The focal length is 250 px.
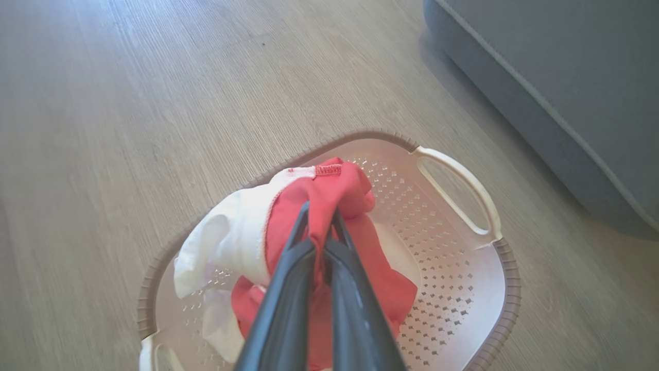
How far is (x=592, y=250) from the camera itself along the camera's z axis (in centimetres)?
40.0

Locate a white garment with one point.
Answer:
[231,242]

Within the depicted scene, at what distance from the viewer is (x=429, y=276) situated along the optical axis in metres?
0.328

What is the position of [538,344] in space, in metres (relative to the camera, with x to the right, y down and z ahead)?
(0.304, 0.237, 0.341)

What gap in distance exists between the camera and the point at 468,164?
437mm

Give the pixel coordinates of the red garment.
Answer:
(349, 186)

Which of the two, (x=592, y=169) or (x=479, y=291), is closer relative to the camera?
(x=479, y=291)

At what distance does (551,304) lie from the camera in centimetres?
36.2

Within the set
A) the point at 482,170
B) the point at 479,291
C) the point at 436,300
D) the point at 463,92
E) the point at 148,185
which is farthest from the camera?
the point at 463,92

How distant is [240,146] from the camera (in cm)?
40.9

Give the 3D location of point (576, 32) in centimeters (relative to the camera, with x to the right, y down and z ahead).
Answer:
(29.6, -17.3, 27.7)

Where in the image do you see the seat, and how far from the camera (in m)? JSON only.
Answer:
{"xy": [567, 62], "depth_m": 0.299}

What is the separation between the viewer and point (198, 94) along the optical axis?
0.439 metres

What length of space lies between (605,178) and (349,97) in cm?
39.5

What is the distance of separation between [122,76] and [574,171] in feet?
2.504

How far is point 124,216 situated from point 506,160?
630mm

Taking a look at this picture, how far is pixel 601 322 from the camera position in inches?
14.10

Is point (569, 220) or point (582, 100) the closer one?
point (582, 100)

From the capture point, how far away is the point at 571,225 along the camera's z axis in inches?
16.24

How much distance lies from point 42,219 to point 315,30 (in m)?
0.561

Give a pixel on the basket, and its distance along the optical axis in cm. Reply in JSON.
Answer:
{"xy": [509, 288], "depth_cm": 21.6}
